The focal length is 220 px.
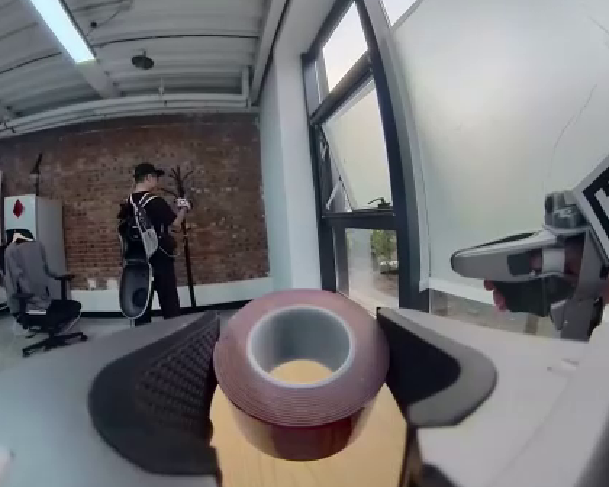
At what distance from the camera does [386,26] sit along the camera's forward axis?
748 mm

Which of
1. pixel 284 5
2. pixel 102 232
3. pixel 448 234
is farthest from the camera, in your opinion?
pixel 102 232

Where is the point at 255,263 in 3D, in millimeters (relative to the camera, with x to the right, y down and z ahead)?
(-627, 262, 2828)

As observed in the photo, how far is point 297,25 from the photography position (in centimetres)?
119.7

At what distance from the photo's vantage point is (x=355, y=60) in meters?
1.143

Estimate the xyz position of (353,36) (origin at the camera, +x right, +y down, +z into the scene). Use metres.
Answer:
(0.360, -1.419, 1.096)

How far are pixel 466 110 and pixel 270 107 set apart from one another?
1.805m

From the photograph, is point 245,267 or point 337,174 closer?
point 337,174

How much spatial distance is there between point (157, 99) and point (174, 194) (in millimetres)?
1122

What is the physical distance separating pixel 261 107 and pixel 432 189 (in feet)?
7.662

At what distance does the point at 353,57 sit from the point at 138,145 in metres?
2.628

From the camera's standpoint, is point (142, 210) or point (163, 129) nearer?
point (142, 210)

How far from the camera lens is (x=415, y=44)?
673mm

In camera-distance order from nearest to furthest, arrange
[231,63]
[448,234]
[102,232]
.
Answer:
[448,234]
[231,63]
[102,232]

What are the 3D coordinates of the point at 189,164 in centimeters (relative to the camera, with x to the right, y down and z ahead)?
(-143.7, -94.4, 238.7)

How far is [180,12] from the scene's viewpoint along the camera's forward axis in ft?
3.421

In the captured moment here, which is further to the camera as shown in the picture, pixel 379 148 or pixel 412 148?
pixel 379 148

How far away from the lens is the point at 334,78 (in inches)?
57.88

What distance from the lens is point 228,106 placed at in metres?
2.228

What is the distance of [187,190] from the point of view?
2425 millimetres

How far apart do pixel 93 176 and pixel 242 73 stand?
2.291 meters

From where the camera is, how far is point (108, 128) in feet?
6.390

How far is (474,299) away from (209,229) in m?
2.622
